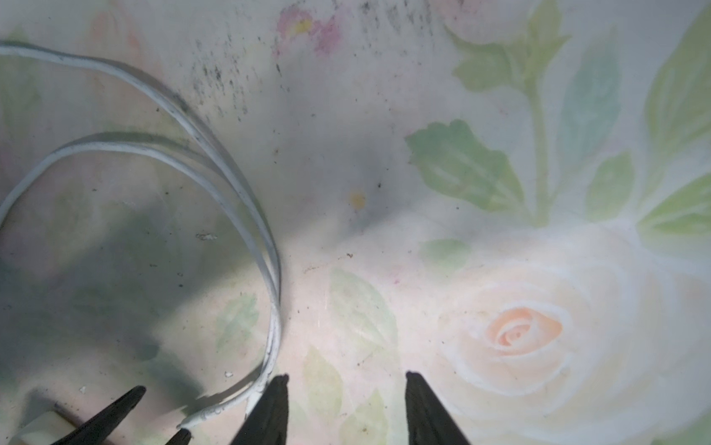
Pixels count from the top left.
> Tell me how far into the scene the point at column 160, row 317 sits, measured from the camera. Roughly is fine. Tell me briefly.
6 inches, roughly.
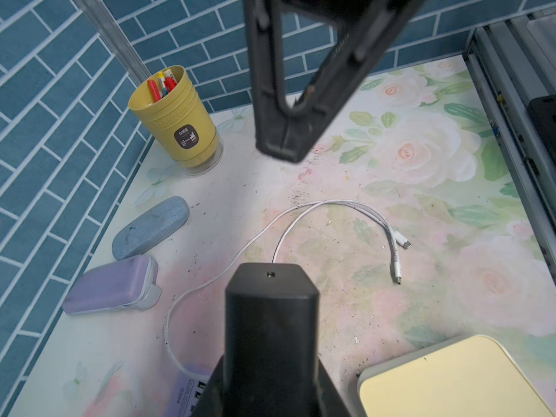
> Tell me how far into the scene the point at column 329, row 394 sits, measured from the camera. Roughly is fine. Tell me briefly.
3 inches, roughly.
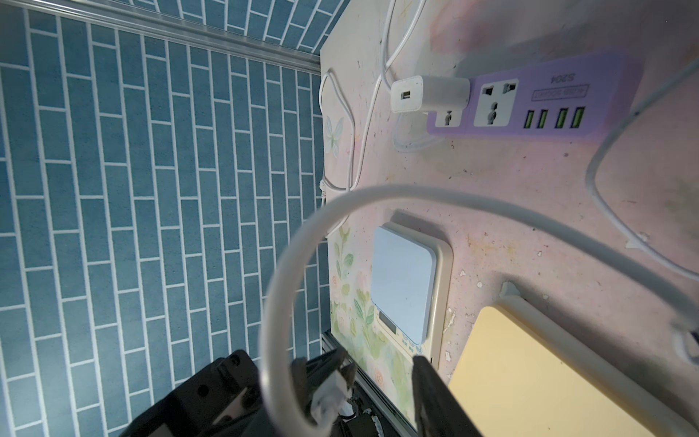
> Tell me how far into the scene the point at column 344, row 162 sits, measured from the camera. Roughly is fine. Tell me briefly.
21 inches, roughly.
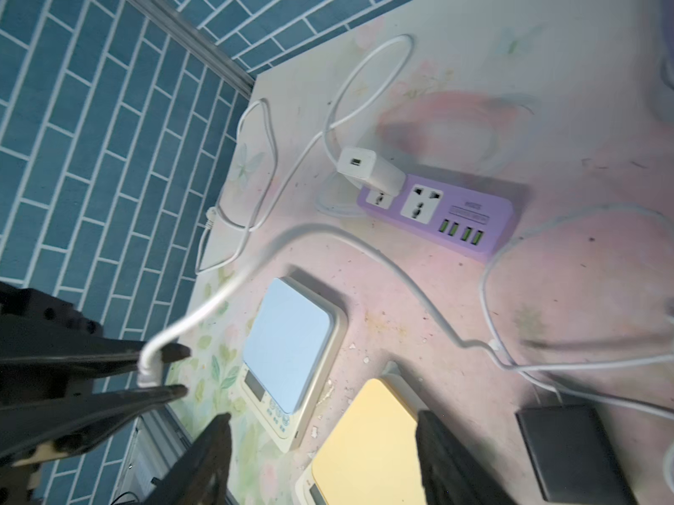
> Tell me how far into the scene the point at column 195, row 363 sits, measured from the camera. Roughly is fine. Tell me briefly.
21 inches, roughly.
